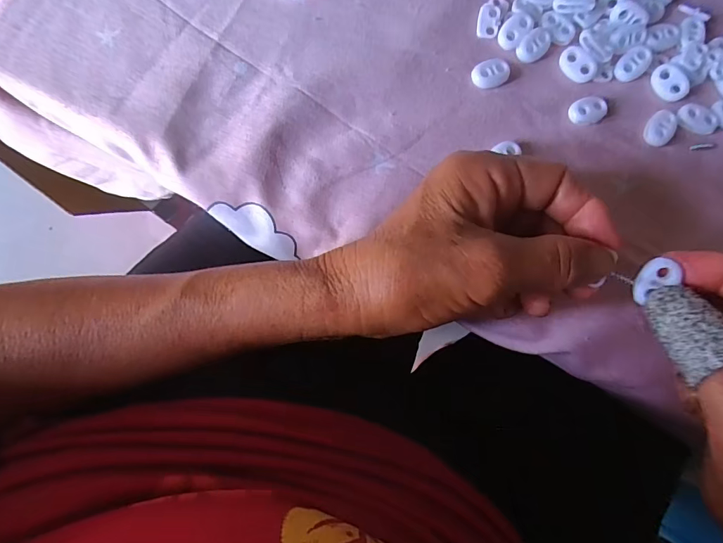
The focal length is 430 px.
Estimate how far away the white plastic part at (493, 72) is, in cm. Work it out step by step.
Edges: (470, 73), (510, 73)
True size ≈ 2.3 cm
Size in the image = 510 - 470 = 40 px
Depth = focal length × true size / size in the image = 430 × 2.3 / 40 = 24.7 cm
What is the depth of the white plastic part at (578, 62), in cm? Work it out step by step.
Edges: (563, 51), (592, 80)
True size ≈ 2.4 cm
Size in the image = √((592 - 563)² + (80 - 51)²) = 41 px
Depth = focal length × true size / size in the image = 430 × 2.4 / 41 = 25.2 cm
